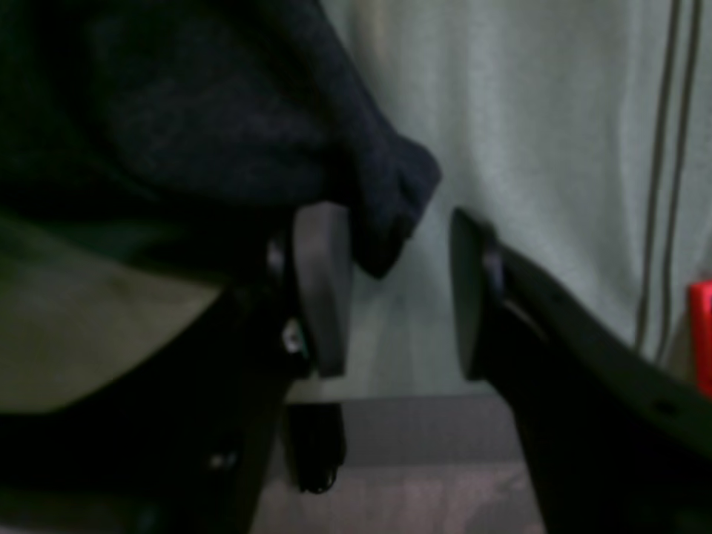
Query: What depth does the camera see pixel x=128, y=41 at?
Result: 14.1 cm
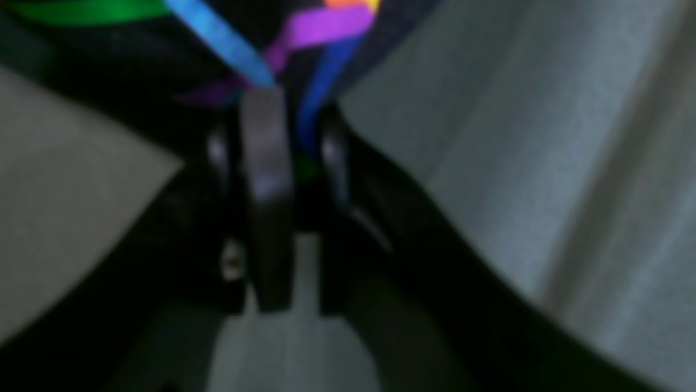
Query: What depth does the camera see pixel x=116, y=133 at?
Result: 14.1 cm
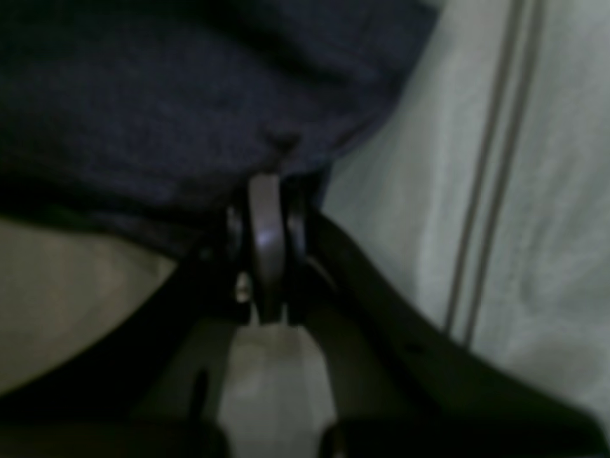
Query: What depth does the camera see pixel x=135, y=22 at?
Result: 12.3 cm
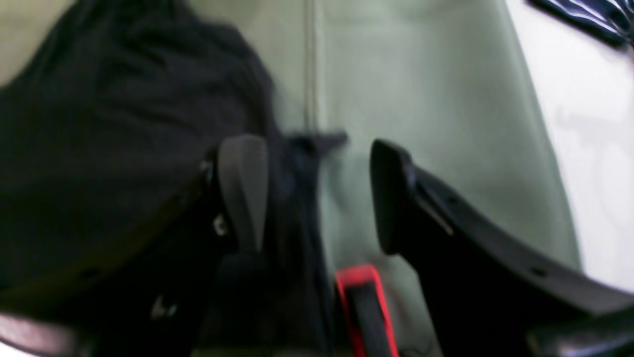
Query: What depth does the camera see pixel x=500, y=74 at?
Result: 21.3 cm
